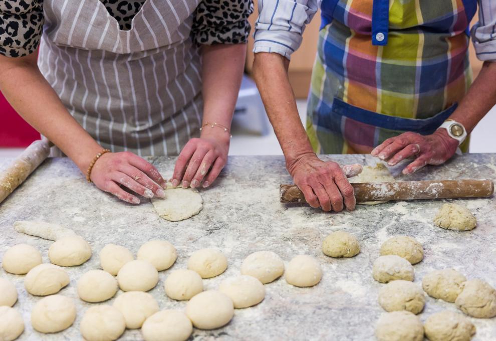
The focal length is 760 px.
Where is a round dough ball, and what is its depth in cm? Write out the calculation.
Location: (210, 310)
Endpoints: (186, 312), (233, 308)
Size in the image = sqrt((233 - 186)^2 + (312 - 308)^2) = 47 px
Real size ≈ 8.3 cm
Depth = focal length * real size / size in the image = 760 * 8.3 / 47 = 134.2 cm
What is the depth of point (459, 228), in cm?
154.5
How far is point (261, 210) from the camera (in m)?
1.639
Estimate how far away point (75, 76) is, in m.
1.821
